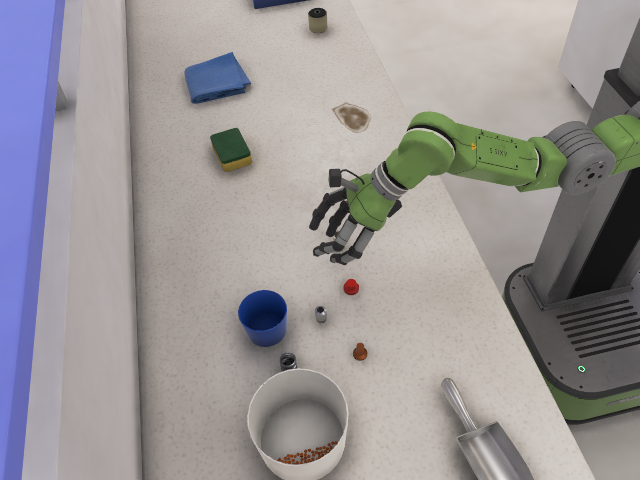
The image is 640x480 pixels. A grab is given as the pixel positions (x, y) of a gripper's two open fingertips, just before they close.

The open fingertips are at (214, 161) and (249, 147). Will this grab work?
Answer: Yes

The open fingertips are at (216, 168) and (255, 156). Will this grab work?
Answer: Yes

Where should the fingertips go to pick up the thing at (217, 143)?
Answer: [[212, 158], [250, 147]]

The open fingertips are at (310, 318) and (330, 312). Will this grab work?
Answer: Yes

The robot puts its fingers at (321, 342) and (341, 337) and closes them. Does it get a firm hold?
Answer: No

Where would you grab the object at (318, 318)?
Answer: [[309, 318], [332, 316]]

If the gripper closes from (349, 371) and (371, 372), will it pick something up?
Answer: No

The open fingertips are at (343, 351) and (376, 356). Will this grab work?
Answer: Yes

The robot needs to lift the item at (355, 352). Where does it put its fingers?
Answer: [[348, 353], [371, 353]]

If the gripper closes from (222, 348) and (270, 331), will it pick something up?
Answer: No

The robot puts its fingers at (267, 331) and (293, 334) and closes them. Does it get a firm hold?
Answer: No

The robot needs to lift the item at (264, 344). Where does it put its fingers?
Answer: [[264, 328], [270, 349]]

